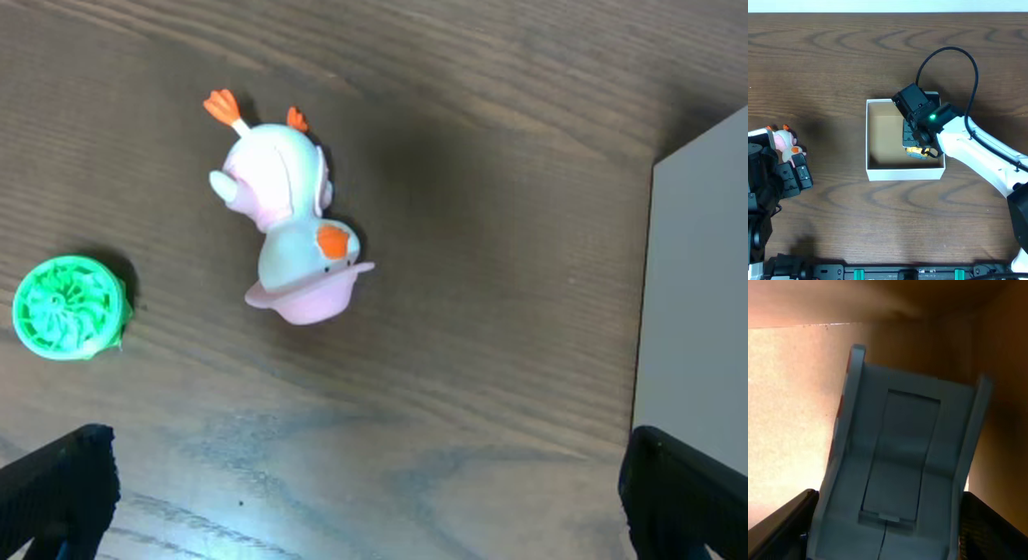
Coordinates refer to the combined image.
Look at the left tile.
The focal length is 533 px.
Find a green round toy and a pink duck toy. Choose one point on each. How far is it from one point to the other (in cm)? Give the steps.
Green round toy: pixel (72, 306), depth ~ 25.8 cm
Pink duck toy: pixel (290, 241), depth ~ 25.4 cm
Gap in the image plane ~ 11.2 cm
Depth gap = 25.8 - 25.4 = 0.4 cm
Straight-line distance = sqrt(gap in the image plane**2 + depth gap**2) = sqrt(11.2**2 + 0.4**2) = 11.2 cm
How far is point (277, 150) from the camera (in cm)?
26.2
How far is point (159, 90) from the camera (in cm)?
31.8
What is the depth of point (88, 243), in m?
0.29
